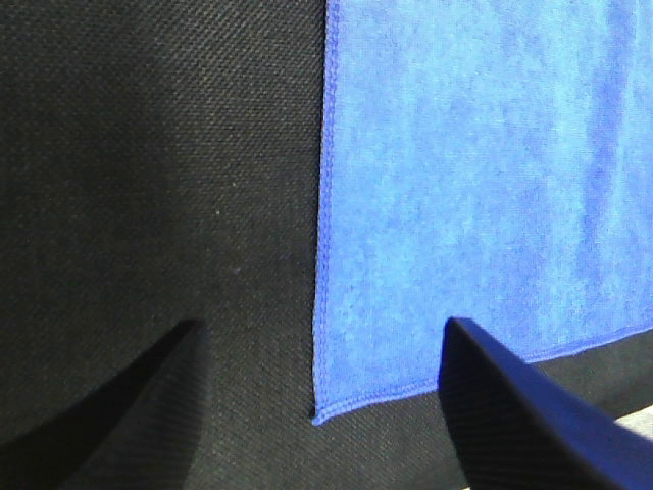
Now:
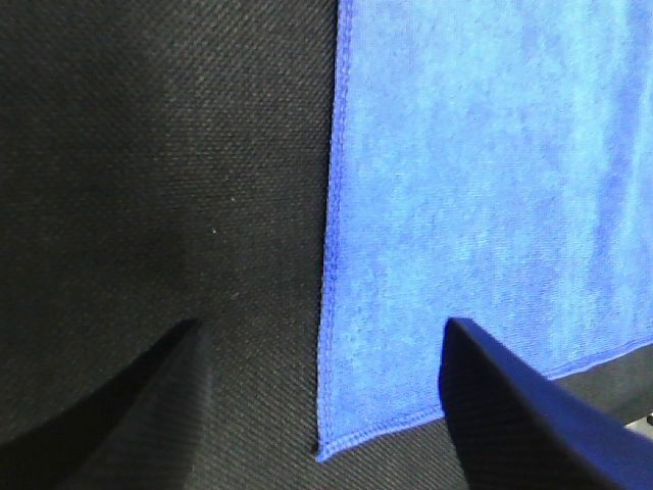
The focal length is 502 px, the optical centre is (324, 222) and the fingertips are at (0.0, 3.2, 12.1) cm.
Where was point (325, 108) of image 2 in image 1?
[317, 104]
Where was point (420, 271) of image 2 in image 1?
[408, 253]
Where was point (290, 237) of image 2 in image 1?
[286, 219]
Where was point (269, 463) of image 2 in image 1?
[270, 424]
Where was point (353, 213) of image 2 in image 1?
[344, 199]
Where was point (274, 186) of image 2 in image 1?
[271, 173]
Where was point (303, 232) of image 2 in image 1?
[298, 215]
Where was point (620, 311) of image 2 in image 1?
[610, 299]
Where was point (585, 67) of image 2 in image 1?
[565, 65]
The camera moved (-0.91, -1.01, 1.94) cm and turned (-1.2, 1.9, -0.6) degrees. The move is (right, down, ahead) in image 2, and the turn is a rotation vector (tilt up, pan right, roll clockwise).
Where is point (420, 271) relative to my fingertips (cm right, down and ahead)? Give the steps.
Match in image 1: (408, 253)
Lens distortion: small
Corrected for the turn = (408, 253) rotated by (1.2, -1.9, 0.6) degrees = (391, 243)
Disparity in x = 391 - 420 = -29 px
Pixels from centre = 391 - 324 = 67 px
Depth = (focal length × move right - pixels from centre × move ahead) / disparity = (502 × (-0.91) - 67 × 1.94) / (-29) = (-456.82 - 129.98) / (-29) = -586.8 / (-29) = 20.2 cm
Right of the camera = (x - centre x) × depth / focal length = (420 - 324) × 20.2 / 502 = 3.9 cm
Down from the camera = (y - centre y) × depth / focal length = (271 - 222) × 20.2 / 502 = 2.0 cm
Offset = (right, down, depth) - fingertips = (3.9, 2.0, 20.2) - (0.0, 3.2, 12.1) = (3.9, -1.2, 8.1) cm
Between the fingers? no
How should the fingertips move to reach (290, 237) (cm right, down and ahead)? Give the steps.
Match in image 1: (286, 219)
Lens distortion: small
Corrected for the turn = (286, 219) rotated by (1.2, -1.9, 0.6) degrees = (269, 208)
Disparity in y = 208 - 237 = -29 px
Pixels from centre = 208 - 222 = -14 px
Depth = (focal length × move down - pixels from centre × move ahead) / disparity = (502 × (-1.01) - (-14) × 1.94) / (-29) = (-507.02 - (-27.16)) / (-29) = -479.86 / (-29) = 16.5 cm
Right of the camera = (x - centre x) × depth / focal length = (290 - 324) × 16.5 / 502 = -1.1 cm
Down from the camera = (y - centre y) × depth / focal length = (237 - 222) × 16.5 / 502 = 0.5 cm
Offset = (right, down, depth) - fingertips = (-1.1, 0.5, 16.5) - (0.0, 3.2, 12.1) = (-1.1, -2.7, 4.4) cm
Between the fingers? no
